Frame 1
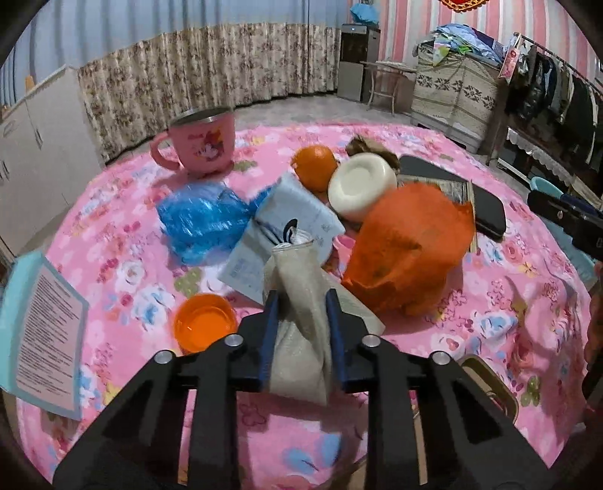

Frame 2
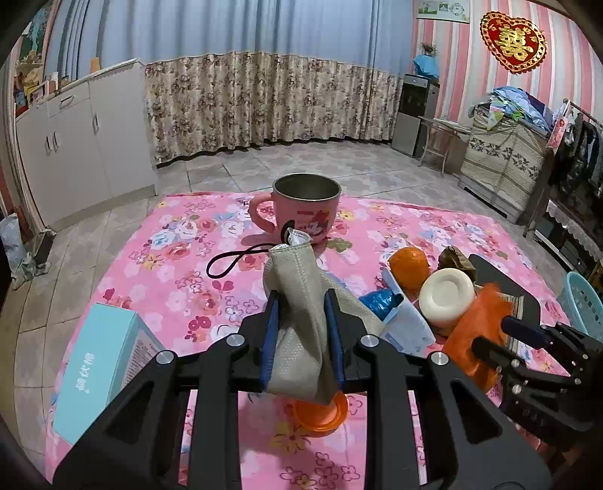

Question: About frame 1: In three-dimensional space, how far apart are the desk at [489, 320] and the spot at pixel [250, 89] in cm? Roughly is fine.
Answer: About 258 centimeters

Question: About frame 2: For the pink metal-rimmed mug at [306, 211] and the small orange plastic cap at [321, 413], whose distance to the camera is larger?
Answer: The pink metal-rimmed mug

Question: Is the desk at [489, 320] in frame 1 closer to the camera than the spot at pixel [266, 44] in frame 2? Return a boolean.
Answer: True

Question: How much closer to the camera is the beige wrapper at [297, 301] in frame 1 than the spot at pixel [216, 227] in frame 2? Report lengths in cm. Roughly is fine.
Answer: 20 centimeters

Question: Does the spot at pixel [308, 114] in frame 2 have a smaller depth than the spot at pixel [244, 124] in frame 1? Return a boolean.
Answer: False

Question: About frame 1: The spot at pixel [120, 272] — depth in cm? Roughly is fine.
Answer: About 16 centimeters

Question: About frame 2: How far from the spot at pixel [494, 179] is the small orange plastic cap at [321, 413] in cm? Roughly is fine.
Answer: About 229 centimeters

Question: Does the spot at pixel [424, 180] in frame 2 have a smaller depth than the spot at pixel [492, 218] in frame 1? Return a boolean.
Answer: False

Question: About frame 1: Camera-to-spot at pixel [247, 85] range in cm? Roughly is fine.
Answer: About 196 centimeters

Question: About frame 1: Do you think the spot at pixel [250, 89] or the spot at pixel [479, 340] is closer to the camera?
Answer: The spot at pixel [479, 340]

